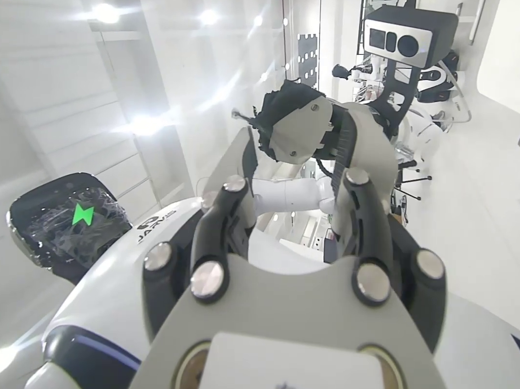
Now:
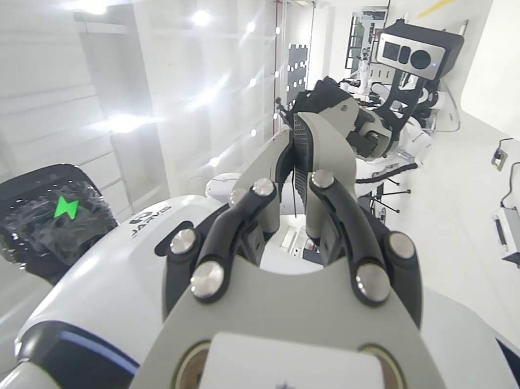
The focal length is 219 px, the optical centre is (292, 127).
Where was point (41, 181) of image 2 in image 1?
[59, 190]
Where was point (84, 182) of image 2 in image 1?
[99, 189]
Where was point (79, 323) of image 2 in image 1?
[92, 327]
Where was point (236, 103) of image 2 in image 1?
[249, 98]
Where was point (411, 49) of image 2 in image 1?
[397, 35]
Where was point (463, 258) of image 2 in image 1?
[491, 245]
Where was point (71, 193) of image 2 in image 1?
[86, 200]
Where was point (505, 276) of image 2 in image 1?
out of view
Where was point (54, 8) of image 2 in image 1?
[71, 21]
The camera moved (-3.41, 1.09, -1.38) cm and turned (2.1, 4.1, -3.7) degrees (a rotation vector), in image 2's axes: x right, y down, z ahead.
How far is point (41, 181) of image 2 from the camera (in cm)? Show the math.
Same point in image 1: (59, 190)
Lens distortion: small
With the camera's turn undone = (59, 190) rotated by (-2.1, -4.1, 3.7) degrees = (16, 187)
Parallax in x = 16 − 41 = -25 px
Pixels from centre = 16 − 292 = -276 px
Depth = (focal length × move right − pixels from centre × move ahead) / parallax = (219 × (-3.41) − (-276) × (-1.38)) / (-25) = (-746.79 − 380.88) / (-25) = -1127.67 / (-25) = 45.1 cm
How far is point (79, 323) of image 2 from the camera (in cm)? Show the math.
Same point in image 1: (92, 327)
Lens distortion: small
With the camera's turn undone = (92, 327) rotated by (-2.1, -4.1, 3.7) degrees = (38, 343)
Parallax in x = 38 − 79 = -41 px
Pixels from centre = 38 − 292 = -254 px
Depth = (focal length × move right − pixels from centre × move ahead) / parallax = (219 × (-3.41) − (-254) × (-1.38)) / (-41) = (-746.79 − 350.52) / (-41) = -1097.31 / (-41) = 26.8 cm
